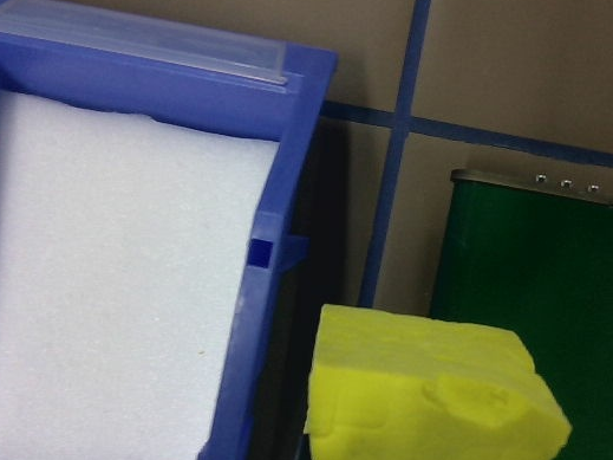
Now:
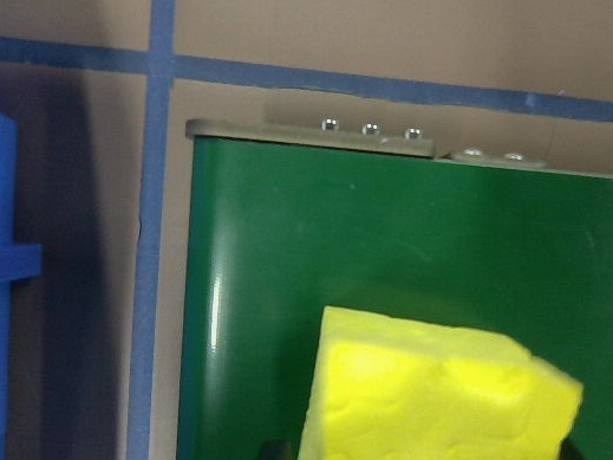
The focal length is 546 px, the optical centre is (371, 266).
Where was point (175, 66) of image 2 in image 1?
[411, 124]
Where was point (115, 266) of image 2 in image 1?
[353, 257]
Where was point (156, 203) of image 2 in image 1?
[386, 216]
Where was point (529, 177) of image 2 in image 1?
out of view
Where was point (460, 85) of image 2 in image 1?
[605, 152]
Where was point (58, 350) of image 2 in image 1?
[307, 311]
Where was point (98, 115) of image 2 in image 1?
[355, 152]
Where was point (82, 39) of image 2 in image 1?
[351, 101]
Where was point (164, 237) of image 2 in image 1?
[389, 240]
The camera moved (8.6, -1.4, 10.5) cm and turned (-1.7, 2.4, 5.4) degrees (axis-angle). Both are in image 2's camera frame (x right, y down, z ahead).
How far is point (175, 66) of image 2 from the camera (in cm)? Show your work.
Match in image 1: (411, 124)
Lens distortion: small
Without the rotation = (411, 124) rotated by (1.7, -2.4, -5.4) degrees = (374, 105)
Disparity in x = 374 − 175 = 199 px
Pixels from centre = 374 − 371 = 3 px
Depth = (focal length × move right − pixels from centre × move ahead) ÷ disparity = (546 × 8.6 − 3 × 10.5) ÷ 199 = (4695.6 − 31.5) ÷ 199 = 4664.1 ÷ 199 = 23.4 cm
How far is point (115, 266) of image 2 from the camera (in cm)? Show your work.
Match in image 1: (353, 257)
Lens distortion: small
Without the rotation = (353, 257) rotated by (1.7, -2.4, -5.4) degrees = (329, 244)
Disparity in x = 329 − 115 = 214 px
Pixels from centre = 329 − 371 = -42 px
Depth = (focal length × move right − pixels from centre × move ahead) ÷ disparity = (546 × 8.6 − (-42) × 10.5) ÷ 214 = (4695.6 − (-441)) ÷ 214 = 5136.6 ÷ 214 = 24.0 cm
